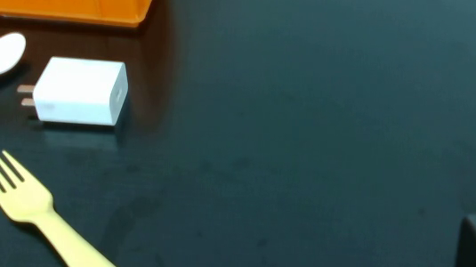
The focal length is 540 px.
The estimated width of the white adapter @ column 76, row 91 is 5.0 centimetres.
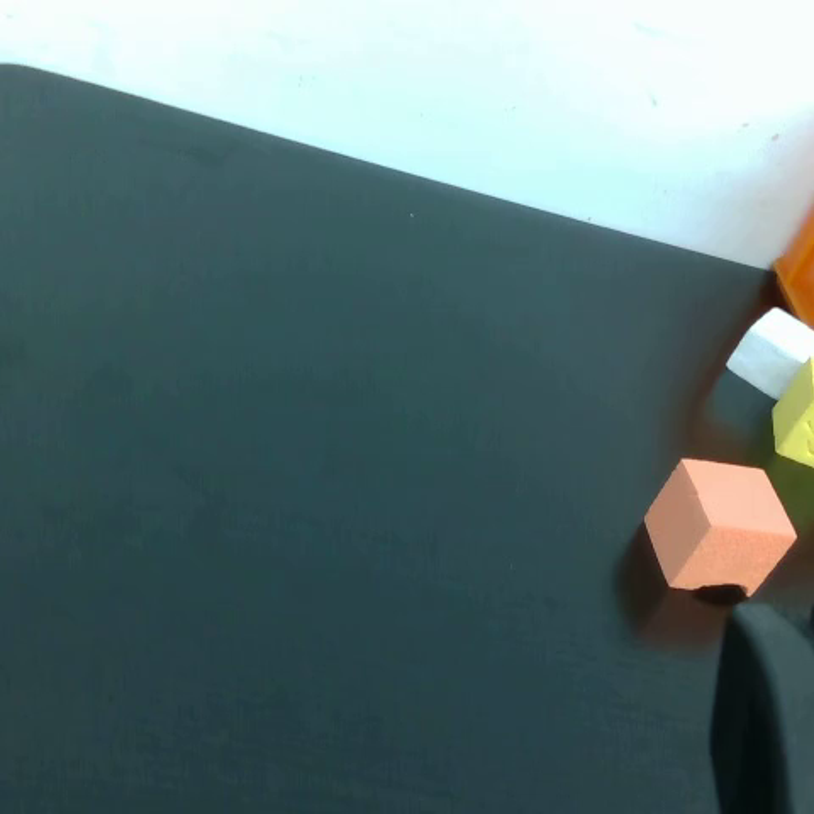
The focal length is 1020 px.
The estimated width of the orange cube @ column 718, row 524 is 6.0 centimetres.
